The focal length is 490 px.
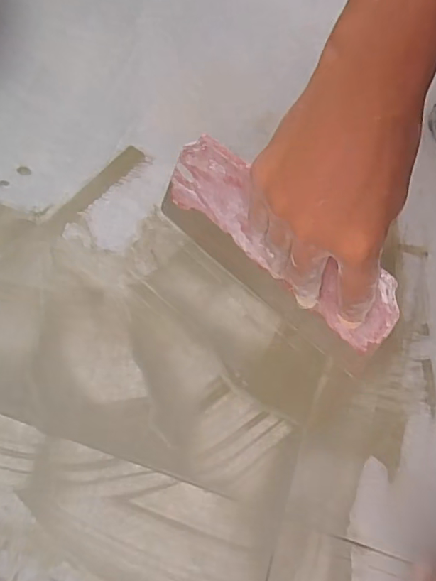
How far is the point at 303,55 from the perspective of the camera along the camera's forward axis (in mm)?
460

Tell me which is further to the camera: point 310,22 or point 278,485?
point 310,22

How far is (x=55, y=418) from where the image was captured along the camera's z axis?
1.338ft

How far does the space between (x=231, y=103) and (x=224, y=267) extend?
16.5cm

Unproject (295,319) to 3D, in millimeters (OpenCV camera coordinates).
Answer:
(65, 22, 416)

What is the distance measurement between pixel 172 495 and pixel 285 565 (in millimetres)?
95

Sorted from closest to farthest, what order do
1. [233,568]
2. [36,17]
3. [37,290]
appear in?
[233,568], [37,290], [36,17]

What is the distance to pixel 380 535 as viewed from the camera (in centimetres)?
38.5

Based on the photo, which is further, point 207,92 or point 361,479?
point 207,92

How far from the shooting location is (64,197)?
1.463 feet

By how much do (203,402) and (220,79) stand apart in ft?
0.999

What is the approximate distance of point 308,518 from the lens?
0.391 m

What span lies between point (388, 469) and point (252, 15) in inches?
17.07

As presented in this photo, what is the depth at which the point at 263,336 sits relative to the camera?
1.369 feet

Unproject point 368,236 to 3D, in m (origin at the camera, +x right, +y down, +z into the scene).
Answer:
(0.076, -0.028, 0.248)

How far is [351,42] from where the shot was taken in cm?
22.9

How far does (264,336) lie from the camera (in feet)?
1.369

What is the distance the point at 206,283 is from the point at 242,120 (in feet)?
0.531

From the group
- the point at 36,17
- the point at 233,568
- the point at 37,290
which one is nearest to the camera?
the point at 233,568

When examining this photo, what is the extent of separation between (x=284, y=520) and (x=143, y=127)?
1.176ft

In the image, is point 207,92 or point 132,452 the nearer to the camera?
point 132,452

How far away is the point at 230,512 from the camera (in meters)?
0.392

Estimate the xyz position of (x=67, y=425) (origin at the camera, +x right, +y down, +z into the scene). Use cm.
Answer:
(-12.1, 10.5, 40.6)
